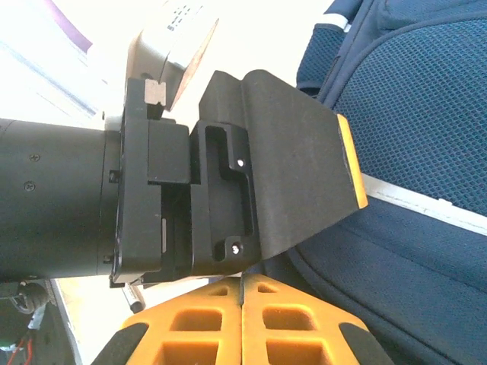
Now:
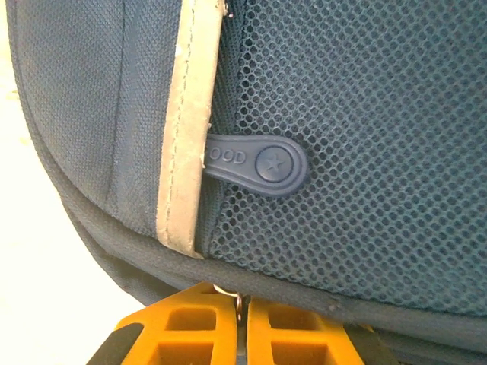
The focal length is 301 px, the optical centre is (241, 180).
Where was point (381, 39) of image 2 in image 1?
out of view
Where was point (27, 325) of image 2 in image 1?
out of view
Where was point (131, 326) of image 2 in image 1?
on the gripper
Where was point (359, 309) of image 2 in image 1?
moved
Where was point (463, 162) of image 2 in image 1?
out of view
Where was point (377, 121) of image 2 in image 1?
out of view
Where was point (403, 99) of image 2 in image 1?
out of view
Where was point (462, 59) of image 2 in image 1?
out of view
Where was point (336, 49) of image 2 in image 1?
out of view
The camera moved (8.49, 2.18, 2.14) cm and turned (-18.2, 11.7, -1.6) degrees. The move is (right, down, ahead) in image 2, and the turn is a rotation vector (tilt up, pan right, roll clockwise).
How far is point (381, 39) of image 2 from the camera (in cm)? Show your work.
Same point in image 1: out of view, so can't triangulate
Depth ≈ 6.5 cm
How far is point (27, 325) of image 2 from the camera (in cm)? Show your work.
Same point in image 1: out of view, so can't triangulate
Depth ≈ 21.5 cm
